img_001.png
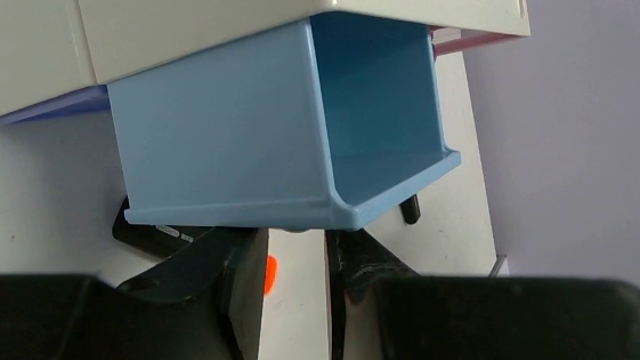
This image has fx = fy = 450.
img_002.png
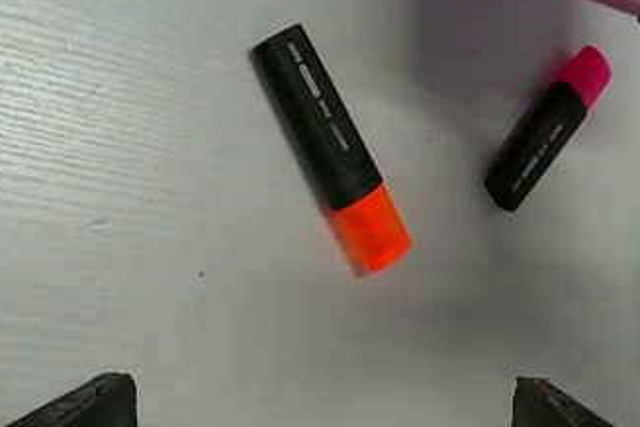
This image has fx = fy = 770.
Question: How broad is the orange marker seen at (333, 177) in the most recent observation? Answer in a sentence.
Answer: It measures about 1.1 inches.

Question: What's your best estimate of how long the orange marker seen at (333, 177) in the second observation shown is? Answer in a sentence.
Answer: It's about 4.1 inches long.

